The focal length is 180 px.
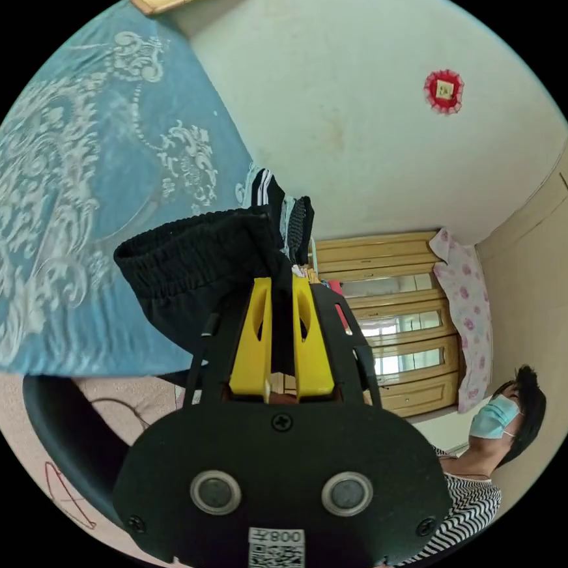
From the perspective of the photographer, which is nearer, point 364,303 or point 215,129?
point 215,129

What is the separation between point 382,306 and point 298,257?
1.37m

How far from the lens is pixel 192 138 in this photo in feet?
1.80

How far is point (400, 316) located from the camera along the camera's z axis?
2038 millimetres

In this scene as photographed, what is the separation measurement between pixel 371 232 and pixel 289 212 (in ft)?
4.51

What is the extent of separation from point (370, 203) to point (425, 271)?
45.17 inches

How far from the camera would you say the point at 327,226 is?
217.2cm

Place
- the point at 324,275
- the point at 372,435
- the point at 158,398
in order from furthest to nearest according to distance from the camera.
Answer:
1. the point at 324,275
2. the point at 158,398
3. the point at 372,435

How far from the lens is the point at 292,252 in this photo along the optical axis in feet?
4.76

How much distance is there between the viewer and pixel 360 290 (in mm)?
2268

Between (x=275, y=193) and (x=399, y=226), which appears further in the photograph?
(x=399, y=226)

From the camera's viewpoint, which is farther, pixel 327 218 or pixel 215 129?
pixel 327 218

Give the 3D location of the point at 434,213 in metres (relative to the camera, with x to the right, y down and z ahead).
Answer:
(1.863, -0.867, 1.712)

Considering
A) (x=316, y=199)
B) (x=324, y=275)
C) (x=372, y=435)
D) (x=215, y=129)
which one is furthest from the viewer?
(x=324, y=275)

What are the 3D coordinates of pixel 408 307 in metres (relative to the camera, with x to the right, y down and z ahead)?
(1.588, 0.298, 2.009)

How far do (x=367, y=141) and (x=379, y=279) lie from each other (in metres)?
1.63

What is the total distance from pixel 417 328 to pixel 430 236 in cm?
123.0

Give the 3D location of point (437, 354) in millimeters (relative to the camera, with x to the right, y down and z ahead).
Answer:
(2053, 936, 1826)

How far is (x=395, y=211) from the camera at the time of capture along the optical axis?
1.79 meters

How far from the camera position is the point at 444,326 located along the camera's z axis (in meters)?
1.80

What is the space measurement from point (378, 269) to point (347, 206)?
0.90 meters

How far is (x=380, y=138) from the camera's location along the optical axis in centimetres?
97.8

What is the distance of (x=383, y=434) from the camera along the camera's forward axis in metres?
0.04
